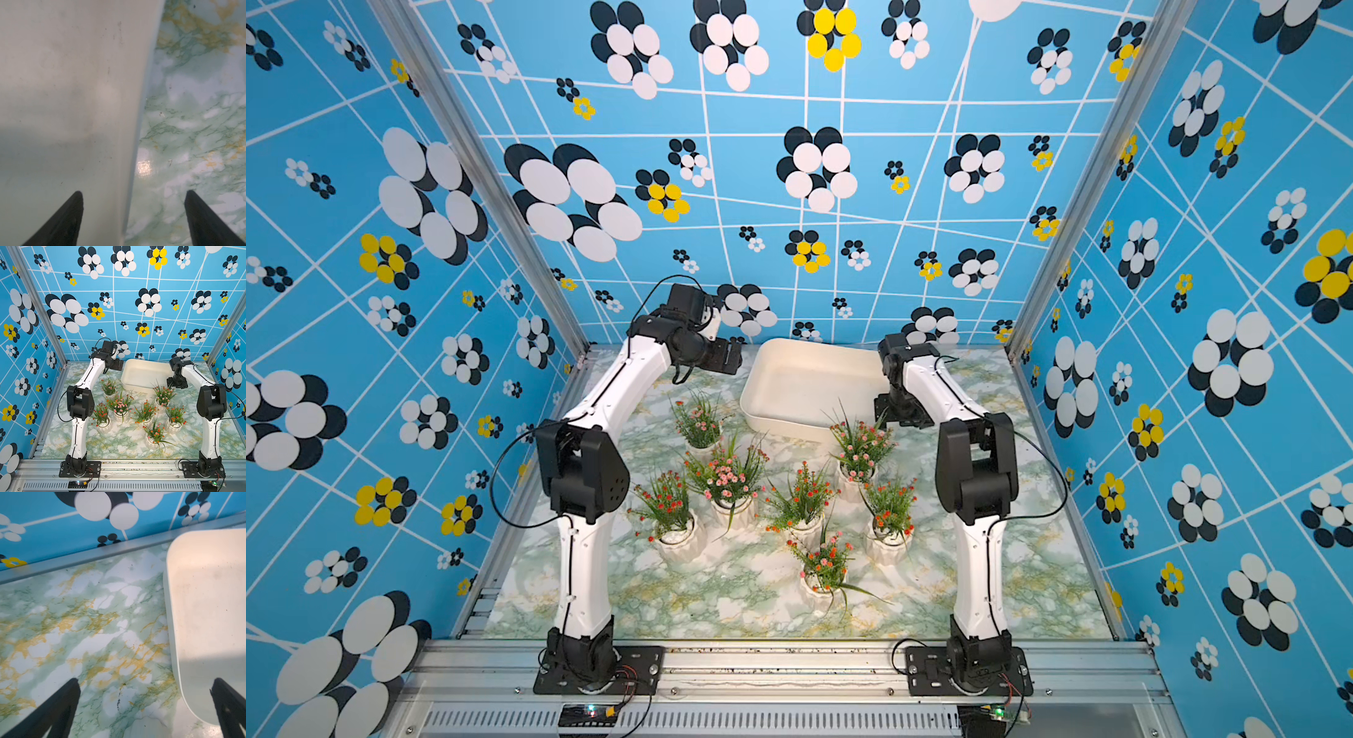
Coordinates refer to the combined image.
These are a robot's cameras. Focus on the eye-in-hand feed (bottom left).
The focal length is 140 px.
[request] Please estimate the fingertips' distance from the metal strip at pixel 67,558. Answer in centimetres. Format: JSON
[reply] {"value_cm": 28.1}
